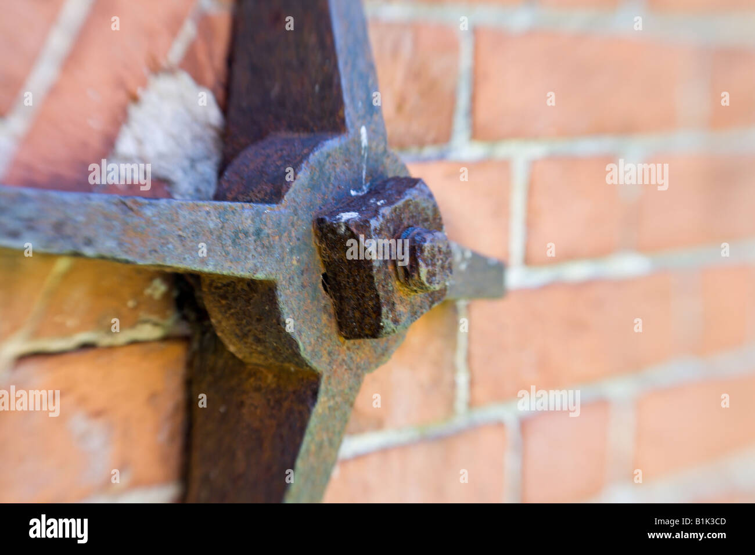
Checking: how far is the red brick at <575, 85> from my camera right now? Tell me briefly.

55.7 centimeters, roughly.

For a two-finger grasp, how wide is the square nut? Answer in a sentence.

I'd estimate 7.0 centimeters.

Let me know the depth of the square nut. Tell me briefly.

Close to 39.3 centimeters.

camera to the orange brick at <576, 334> distance pls
Answer in a sentence.

It's about 58.4 centimeters away.

